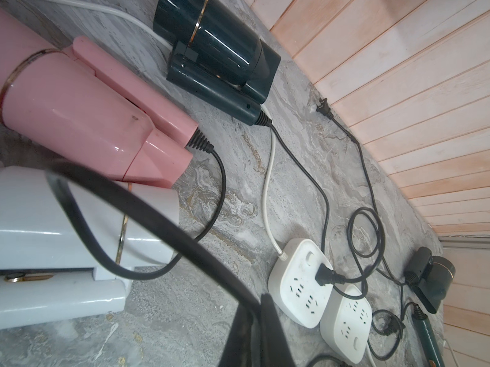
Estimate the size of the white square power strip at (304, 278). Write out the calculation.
Actual size ≈ 9.8 cm
Opposite edges: (286, 313), (320, 250)
Size in pixels = sqrt((320 - 286)^2 + (313 - 250)^2) = 72 px
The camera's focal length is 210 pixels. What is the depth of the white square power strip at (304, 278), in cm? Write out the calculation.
Distance = focal length * actual size / size in pixels = 210 * 9.8 / 72 = 28.6 cm
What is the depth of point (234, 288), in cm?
7.3
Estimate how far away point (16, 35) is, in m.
0.13
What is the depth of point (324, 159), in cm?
40.2
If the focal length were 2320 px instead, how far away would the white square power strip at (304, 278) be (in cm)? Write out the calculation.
Distance = focal length * actual size / size in pixels = 2320 * 9.8 / 72 = 315.8 cm
